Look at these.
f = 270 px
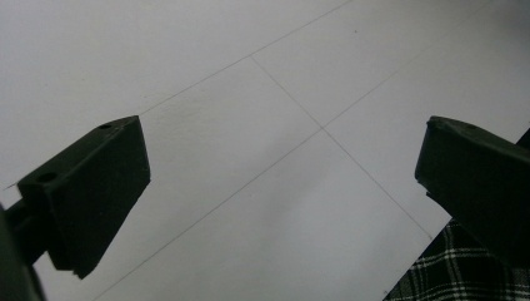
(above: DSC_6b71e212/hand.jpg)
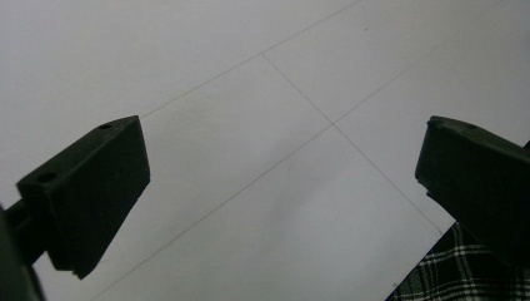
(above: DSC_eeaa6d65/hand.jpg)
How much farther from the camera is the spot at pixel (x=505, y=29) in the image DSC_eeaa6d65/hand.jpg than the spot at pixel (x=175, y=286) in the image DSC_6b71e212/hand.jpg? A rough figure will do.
124 mm
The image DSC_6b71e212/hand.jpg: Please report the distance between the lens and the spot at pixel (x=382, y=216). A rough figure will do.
Approximately 184 mm
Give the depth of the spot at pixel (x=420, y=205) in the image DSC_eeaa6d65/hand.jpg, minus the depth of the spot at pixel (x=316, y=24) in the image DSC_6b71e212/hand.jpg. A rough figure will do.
-71 mm
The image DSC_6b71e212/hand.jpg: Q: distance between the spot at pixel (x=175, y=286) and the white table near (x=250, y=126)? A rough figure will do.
Approximately 117 mm
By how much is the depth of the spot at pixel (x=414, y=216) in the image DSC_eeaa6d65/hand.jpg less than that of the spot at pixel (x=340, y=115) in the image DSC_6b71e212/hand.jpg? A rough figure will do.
31 mm
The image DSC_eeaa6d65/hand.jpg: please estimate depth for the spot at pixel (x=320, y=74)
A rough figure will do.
Approximately 236 mm
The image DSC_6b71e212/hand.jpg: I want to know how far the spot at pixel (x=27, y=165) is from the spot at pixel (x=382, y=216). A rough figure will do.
Approximately 239 mm
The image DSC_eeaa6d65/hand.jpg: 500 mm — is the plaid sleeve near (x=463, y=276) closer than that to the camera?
Yes
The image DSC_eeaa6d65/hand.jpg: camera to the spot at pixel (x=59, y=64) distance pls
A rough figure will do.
Approximately 223 mm
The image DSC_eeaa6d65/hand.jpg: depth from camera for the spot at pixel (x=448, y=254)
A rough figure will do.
Approximately 220 mm
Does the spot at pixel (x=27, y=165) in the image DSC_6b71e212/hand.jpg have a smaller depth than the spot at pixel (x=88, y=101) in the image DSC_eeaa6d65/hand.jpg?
Yes
